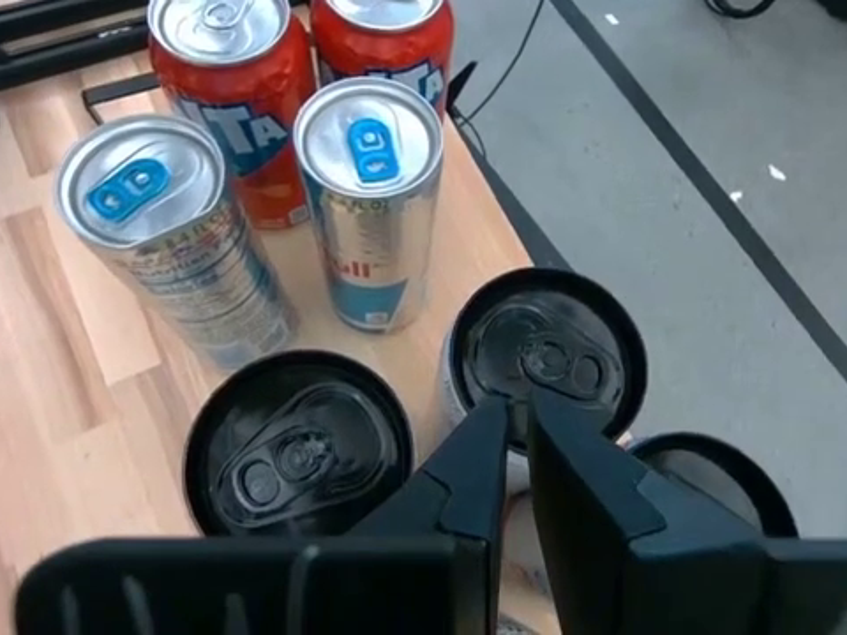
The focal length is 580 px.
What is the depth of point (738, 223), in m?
1.602
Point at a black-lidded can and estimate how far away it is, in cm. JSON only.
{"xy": [300, 434], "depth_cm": 14.2}
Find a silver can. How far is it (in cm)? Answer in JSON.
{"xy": [147, 205], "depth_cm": 18.0}
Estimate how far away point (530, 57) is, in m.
1.757
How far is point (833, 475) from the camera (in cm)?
135.6
